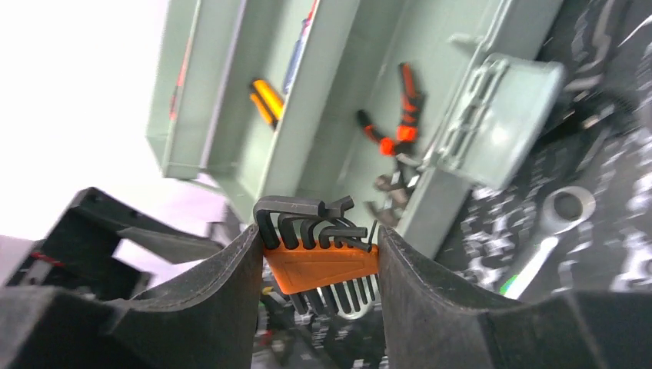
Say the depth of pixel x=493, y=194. 331 mm
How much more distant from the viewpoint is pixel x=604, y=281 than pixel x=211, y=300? 190 mm
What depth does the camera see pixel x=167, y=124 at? 532 mm
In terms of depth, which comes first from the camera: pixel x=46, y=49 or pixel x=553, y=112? pixel x=553, y=112
